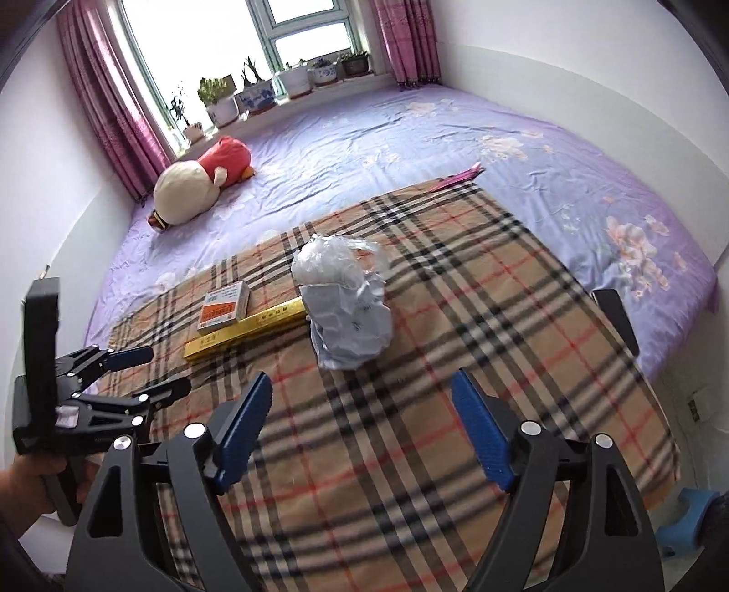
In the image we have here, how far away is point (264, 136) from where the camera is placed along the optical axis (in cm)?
134.7

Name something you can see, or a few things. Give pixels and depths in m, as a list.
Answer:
- crumpled paper (350,328): 0.180 m

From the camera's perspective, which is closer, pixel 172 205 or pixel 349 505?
pixel 349 505

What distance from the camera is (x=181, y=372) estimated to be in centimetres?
23.1

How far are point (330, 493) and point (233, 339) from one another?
15.1 cm

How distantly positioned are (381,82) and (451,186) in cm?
167.1

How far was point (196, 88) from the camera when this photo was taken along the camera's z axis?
1102 millimetres

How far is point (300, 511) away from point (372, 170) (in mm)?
926

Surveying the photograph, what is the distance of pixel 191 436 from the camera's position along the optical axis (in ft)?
0.21

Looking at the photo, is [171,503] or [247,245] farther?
[247,245]

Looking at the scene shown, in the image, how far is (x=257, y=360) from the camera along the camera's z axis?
21.9 centimetres

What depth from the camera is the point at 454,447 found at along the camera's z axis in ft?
0.48

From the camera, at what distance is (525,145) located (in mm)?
786

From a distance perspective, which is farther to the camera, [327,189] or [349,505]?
[327,189]

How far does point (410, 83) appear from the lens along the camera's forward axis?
133.7cm

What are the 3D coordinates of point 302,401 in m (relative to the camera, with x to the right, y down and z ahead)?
(-0.044, 0.073, 0.189)

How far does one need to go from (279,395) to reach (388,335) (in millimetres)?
93

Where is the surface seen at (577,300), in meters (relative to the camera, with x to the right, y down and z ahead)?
(0.174, 0.000, 0.179)
